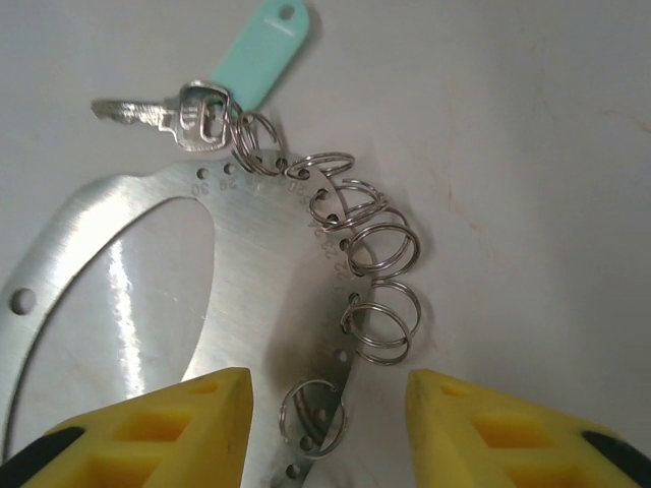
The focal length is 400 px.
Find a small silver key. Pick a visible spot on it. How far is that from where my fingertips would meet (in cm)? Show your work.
Where the fingertips would meet: at (329, 386), depth: about 9.4 cm
Small silver key: at (190, 116), depth: about 14.5 cm
Forward = object depth - fingertip depth = 14.5 - 9.4 = 5.1 cm
Right of the fingertips: about -5.0 cm
Down from the fingertips: about -8.0 cm
Distance = sqrt(forward^2 + right^2 + down^2) = sqrt(5.1^2 + (-5.0)^2 + (-8.0)^2) = 10.7 cm
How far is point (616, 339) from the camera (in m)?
0.130
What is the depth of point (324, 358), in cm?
13.1
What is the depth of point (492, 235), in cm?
13.6
